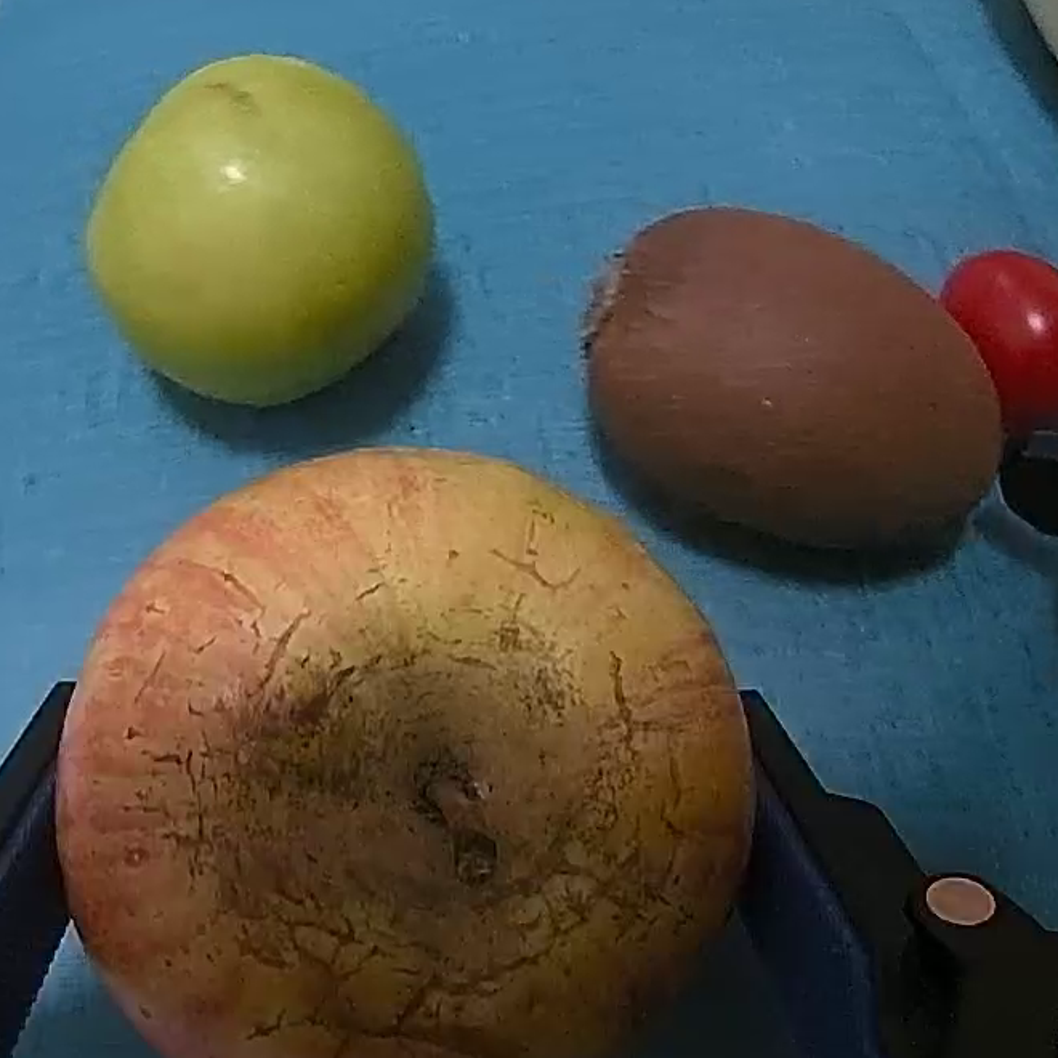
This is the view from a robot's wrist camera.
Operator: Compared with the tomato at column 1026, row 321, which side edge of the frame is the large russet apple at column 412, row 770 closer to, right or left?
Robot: Left
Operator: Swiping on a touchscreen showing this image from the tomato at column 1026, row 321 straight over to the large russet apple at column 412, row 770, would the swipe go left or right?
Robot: Left
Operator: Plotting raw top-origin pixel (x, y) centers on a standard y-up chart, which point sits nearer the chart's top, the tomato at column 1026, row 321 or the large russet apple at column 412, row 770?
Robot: The large russet apple
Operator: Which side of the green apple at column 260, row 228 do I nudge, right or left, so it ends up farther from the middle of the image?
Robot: Right
